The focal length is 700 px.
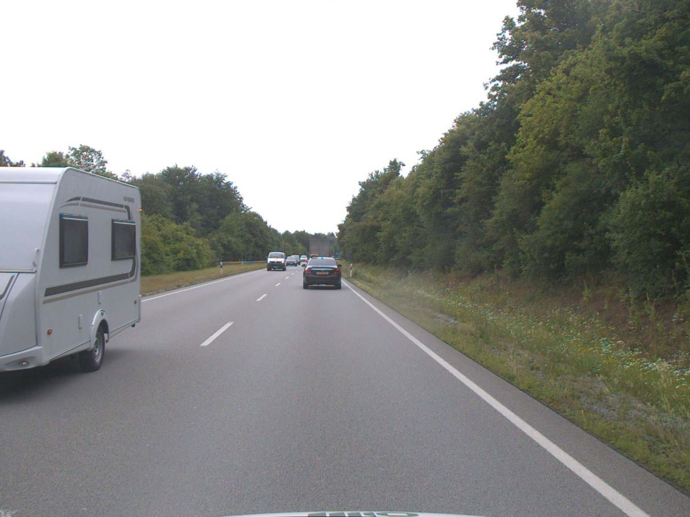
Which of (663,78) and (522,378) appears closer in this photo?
(522,378)

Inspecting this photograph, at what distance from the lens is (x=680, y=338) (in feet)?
41.4

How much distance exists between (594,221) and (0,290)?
15149 mm

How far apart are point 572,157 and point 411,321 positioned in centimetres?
858

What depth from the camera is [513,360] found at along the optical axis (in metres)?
10.6

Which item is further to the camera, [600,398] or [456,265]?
[456,265]

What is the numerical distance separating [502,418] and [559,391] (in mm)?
1285

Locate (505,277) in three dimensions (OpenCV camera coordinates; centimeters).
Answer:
(615, 68, 2687)

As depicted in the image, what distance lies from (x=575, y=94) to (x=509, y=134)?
7.68 m

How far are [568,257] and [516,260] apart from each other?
6858 millimetres

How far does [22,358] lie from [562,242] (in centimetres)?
1498

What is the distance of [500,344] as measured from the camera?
12.5m

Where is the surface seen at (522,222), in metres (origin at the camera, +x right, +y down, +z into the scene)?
(6.29, -1.24, 24.92)

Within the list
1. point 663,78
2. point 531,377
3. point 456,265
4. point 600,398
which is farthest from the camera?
point 456,265

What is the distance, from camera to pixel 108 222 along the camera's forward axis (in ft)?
31.1

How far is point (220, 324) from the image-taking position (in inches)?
610

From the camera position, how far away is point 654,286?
1539cm

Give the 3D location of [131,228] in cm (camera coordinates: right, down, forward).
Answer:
(-330, -45, 1069)

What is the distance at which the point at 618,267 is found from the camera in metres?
17.5

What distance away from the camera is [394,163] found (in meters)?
79.4

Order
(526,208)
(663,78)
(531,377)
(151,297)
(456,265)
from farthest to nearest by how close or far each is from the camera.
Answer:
(456,265)
(526,208)
(663,78)
(151,297)
(531,377)

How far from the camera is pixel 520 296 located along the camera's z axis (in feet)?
75.2
